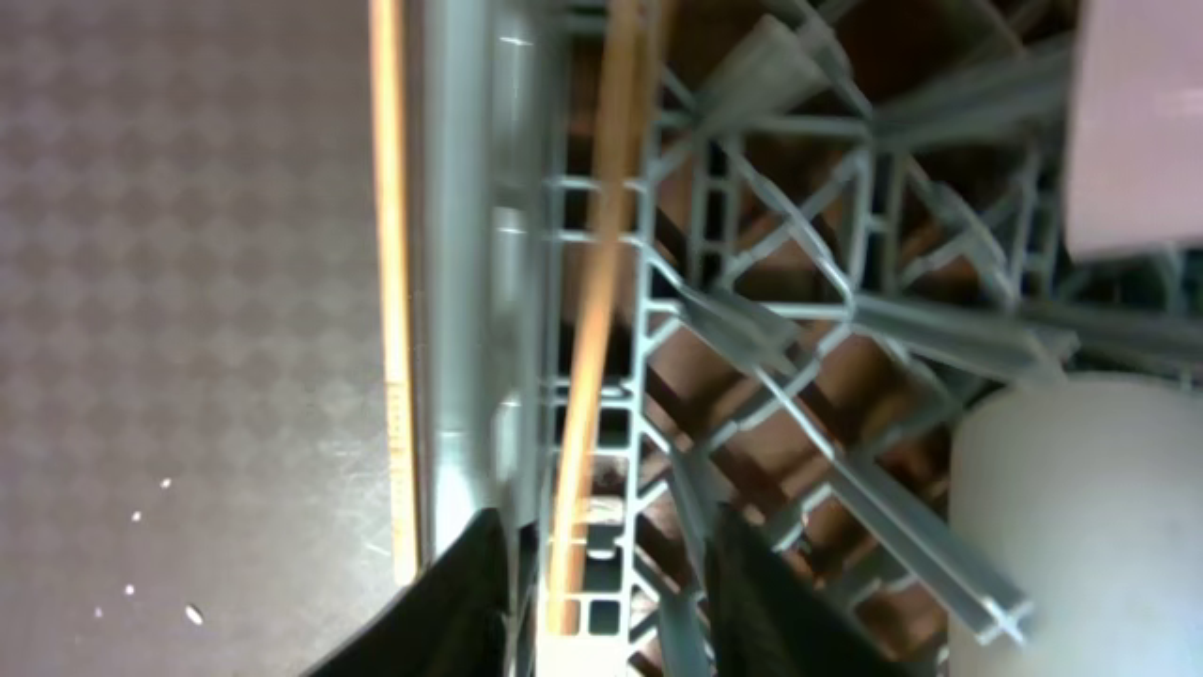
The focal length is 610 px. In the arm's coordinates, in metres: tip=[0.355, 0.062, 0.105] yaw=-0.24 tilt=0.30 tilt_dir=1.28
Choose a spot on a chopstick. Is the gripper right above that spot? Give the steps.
Chopstick: pixel (593, 339)
Going straight down, the gripper lands at: (591, 409)
Error right in the picture: about 0.001 m
Error up in the picture: about 0.023 m
Picture right, in the arm's axes = (cos(yaw), sin(yaw)) = (cos(-0.24), sin(-0.24)) = (0.971, -0.238)
Picture up, in the arm's axes = (-sin(yaw), cos(yaw)) = (0.238, 0.971)
Move = error right * picture right + error up * picture up = 0.001 * (0.971, -0.238) + 0.023 * (0.238, 0.971) = (0.006, 0.022) m
New position = tip + move = (0.355, 0.062) + (0.006, 0.022) = (0.361, 0.084) m
Distance to move = sqrt(0.006^2 + 0.022^2) = 0.023 m
Lined up (within 0.02 m)? 0.023 >= 0.02, so no
